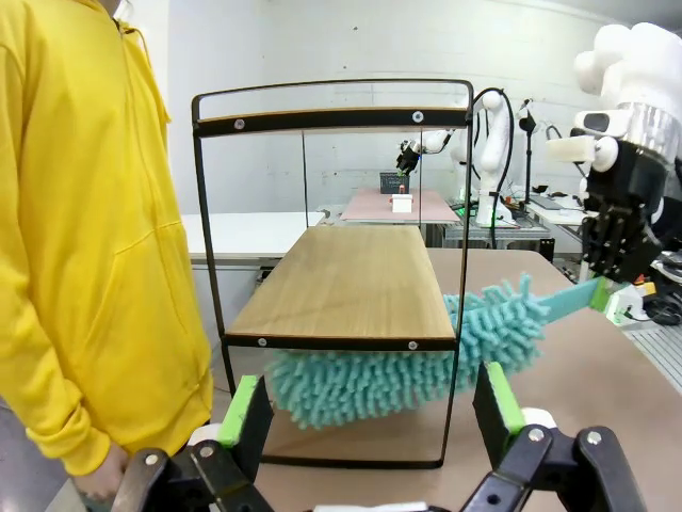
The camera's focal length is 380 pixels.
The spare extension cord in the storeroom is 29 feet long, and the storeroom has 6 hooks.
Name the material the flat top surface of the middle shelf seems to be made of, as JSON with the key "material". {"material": "wood"}
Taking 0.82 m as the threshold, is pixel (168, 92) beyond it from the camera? Yep
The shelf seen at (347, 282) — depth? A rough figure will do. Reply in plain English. It's about 0.4 m away.
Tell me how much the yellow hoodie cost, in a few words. Can't tell its price from the photo.
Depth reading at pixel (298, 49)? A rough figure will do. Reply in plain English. Approximately 3.0 m.
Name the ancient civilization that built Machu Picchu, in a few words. The Inca
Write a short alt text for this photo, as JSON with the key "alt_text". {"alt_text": "A robot arm holds a fluffy duster at a small rack on a table while a person stands to the left."}
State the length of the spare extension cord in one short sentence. The spare extension cord is 29 feet long.
